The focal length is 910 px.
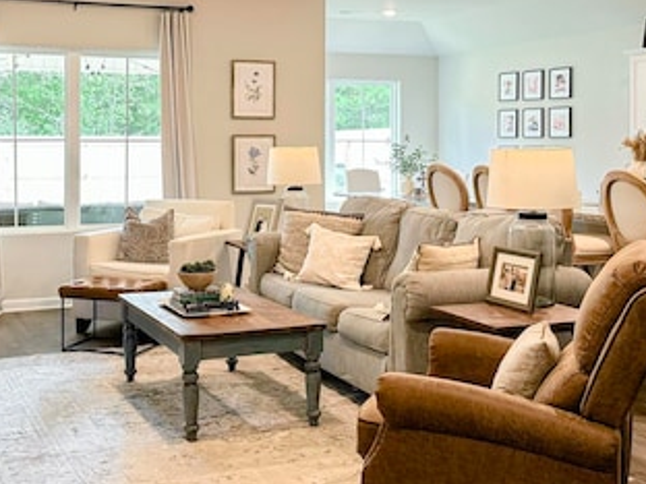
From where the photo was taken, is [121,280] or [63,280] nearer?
[121,280]

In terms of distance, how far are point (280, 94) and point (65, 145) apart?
6.34 ft

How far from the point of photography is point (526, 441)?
8.59 ft

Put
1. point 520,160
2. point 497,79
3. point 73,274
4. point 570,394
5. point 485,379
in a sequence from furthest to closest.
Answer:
point 497,79 > point 73,274 > point 520,160 > point 485,379 > point 570,394

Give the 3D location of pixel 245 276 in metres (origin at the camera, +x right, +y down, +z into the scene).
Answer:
(-0.61, 0.26, 7.00)

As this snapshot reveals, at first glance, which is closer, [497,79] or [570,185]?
[570,185]

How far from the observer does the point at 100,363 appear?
5291mm

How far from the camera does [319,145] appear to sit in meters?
8.10

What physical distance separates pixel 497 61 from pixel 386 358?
272 inches

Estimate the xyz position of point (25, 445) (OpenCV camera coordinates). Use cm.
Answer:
(-129, 89, 389)

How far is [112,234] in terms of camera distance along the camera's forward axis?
6404mm

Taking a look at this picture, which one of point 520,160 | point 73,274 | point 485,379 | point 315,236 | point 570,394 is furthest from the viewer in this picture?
point 73,274

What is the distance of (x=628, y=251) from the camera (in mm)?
2711

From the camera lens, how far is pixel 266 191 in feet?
26.0

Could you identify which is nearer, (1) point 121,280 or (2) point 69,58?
(1) point 121,280

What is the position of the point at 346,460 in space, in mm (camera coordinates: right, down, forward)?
(92, 894, 3788)

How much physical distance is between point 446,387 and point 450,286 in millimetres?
1437

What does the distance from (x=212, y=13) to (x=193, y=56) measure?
1.37 feet

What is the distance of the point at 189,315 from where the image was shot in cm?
424

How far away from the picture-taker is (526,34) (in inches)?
386

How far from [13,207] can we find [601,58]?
231 inches

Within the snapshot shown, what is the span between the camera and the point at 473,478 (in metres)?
2.68

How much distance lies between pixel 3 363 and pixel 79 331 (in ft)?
2.67
